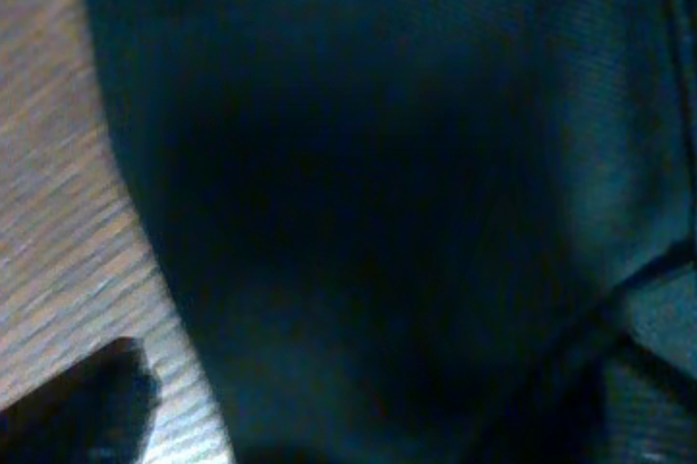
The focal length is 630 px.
How far is the fingertip position from the black garment @ (x=491, y=22)? Round it. Reply in plain English.
Straight-line range from the fingertips to the black garment @ (x=491, y=22): 5 centimetres.
